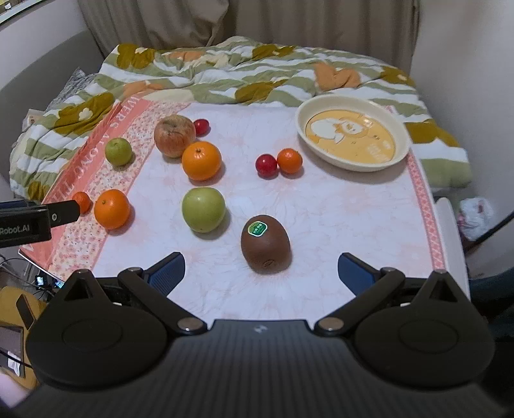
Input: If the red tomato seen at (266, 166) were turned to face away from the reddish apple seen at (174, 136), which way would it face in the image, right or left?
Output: right
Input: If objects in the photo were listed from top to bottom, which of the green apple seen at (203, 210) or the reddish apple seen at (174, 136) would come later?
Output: the green apple
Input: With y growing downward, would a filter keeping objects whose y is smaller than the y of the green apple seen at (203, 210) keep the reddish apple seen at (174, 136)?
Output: yes
